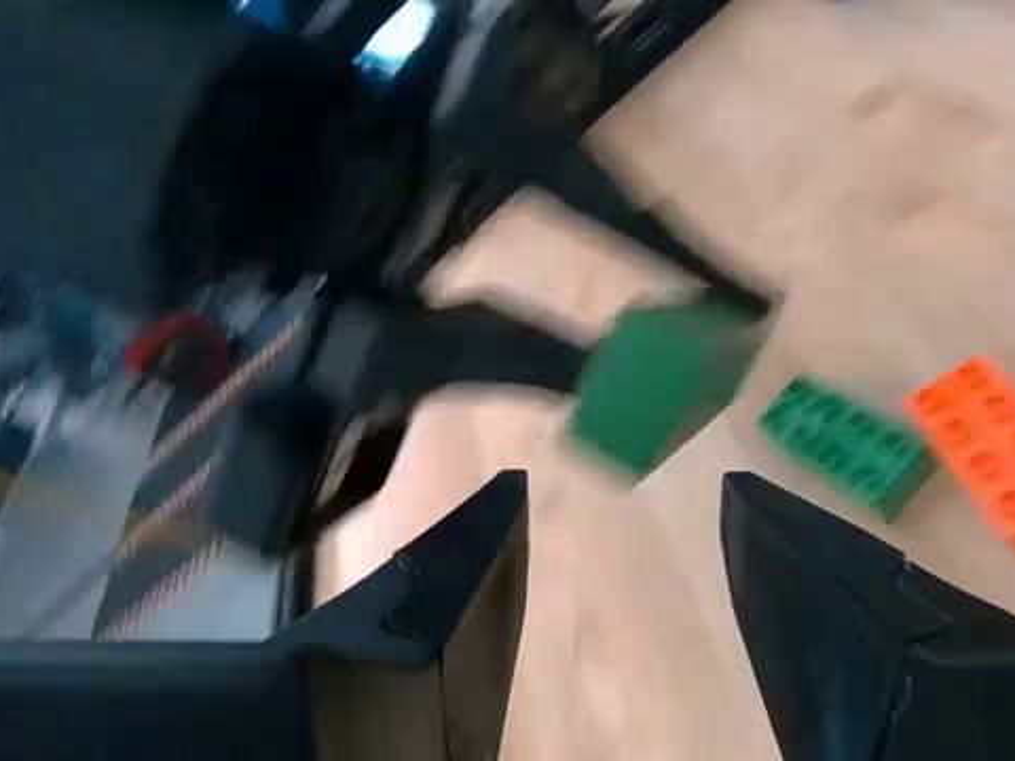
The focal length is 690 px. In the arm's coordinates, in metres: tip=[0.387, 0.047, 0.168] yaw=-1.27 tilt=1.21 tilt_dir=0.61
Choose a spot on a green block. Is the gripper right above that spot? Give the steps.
Green block: at (863, 447)
Spot straight below the gripper: (633, 506)
Offset right in the picture ≈ 0.009 m
Offset up in the picture ≈ 0.099 m
Picture right, in the arm's axes = (cos(yaw), sin(yaw)) = (cos(-1.27), sin(-1.27)) = (0.296, -0.955)
Picture up, in the arm's axes = (-sin(yaw), cos(yaw)) = (0.955, 0.296)
Move = offset right * picture right + offset up * picture up = 0.009 * (0.296, -0.955) + 0.099 * (0.955, 0.296) = (0.097, 0.021) m
New position = tip + move = (0.387, 0.047) + (0.097, 0.021) = (0.484, 0.068) m
Distance to move = sqrt(0.097^2 + 0.021^2) = 0.099 m
Lined up (within 0.02 m)? 0.099 >= 0.02, so no
